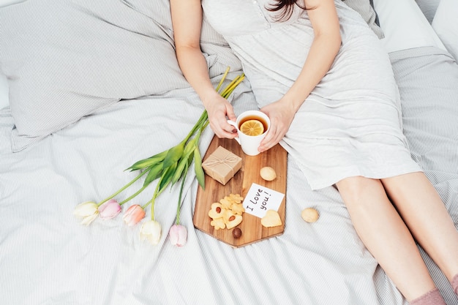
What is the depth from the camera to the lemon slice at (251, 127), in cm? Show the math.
Edges: (239, 127), (264, 128)
Physical size parallel to the image plane ~ 7.3 cm
Size in pixels = sqrt((264 - 239)**2 + (128 - 127)**2) = 25 px
Focal length ~ 330 px
Depth = focal length * physical size / size in pixels = 330 * 7.3 / 25 = 96.4 cm
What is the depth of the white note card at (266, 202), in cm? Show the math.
Edges: (245, 195), (279, 208)
Physical size parallel to the image plane ~ 10.5 cm
Size in pixels = sqrt((279 - 245)**2 + (208 - 195)**2) = 36 px
Depth = focal length * physical size / size in pixels = 330 * 10.5 / 36 = 96.2 cm
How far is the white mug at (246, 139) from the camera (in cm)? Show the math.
Edges: (240, 114), (260, 153)
Physical size parallel to the image plane ~ 12.8 cm
Size in pixels = sqrt((260 - 240)**2 + (153 - 114)**2) = 44 px
Depth = focal length * physical size / size in pixels = 330 * 12.8 / 44 = 96.0 cm
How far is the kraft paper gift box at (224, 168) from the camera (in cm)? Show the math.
Edges: (232, 152), (210, 177)
Physical size parallel to the image plane ~ 9.9 cm
Size in pixels = sqrt((232 - 210)**2 + (177 - 152)**2) = 33 px
Depth = focal length * physical size / size in pixels = 330 * 9.9 / 33 = 99.0 cm
